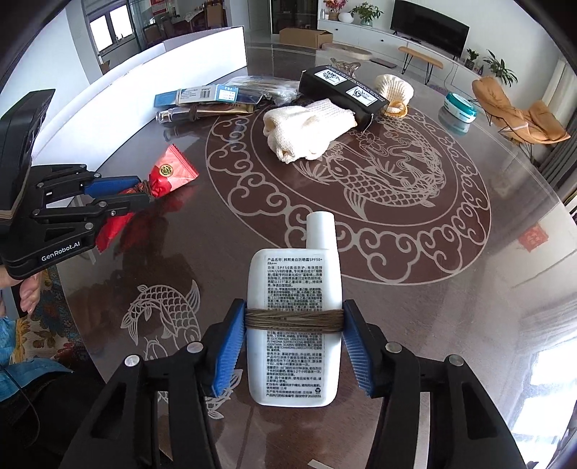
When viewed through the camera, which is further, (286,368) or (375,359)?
(286,368)

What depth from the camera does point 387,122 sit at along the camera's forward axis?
0.811 feet

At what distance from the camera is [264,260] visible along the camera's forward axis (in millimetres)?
116

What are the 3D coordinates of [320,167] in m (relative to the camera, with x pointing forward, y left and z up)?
(0.203, -0.028, 0.077)

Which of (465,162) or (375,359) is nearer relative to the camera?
(375,359)

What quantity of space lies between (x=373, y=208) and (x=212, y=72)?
381 mm

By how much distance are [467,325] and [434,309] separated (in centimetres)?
4.2

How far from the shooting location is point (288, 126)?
0.17m

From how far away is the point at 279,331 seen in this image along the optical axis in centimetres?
10.5

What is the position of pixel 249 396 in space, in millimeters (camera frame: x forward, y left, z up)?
(121, 28, -98)

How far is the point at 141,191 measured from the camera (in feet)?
0.55

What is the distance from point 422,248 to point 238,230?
0.16 meters

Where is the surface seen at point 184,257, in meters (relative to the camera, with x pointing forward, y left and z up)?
(0.164, 0.086, -0.008)

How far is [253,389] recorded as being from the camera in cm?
9.8

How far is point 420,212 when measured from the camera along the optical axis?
0.18m

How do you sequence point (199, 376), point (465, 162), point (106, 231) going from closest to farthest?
point (199, 376) → point (106, 231) → point (465, 162)

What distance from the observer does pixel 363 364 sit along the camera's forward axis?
7.5 cm

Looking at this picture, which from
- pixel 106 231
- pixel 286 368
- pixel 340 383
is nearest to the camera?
pixel 286 368

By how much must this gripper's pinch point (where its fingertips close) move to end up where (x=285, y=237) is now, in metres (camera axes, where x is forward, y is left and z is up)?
(0.041, 0.006, 0.044)

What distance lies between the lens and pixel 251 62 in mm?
366

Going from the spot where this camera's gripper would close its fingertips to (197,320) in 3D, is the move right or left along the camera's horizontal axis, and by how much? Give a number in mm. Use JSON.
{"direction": "left", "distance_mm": 69}

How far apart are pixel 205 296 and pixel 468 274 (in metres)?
0.23

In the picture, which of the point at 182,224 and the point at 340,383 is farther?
the point at 182,224

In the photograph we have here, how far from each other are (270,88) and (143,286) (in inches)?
10.89

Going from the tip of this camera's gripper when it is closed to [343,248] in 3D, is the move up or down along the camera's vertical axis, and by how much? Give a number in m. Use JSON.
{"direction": "up", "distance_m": 0.036}

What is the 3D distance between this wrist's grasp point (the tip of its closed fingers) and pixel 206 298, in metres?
0.07

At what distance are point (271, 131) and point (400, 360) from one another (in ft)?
0.65
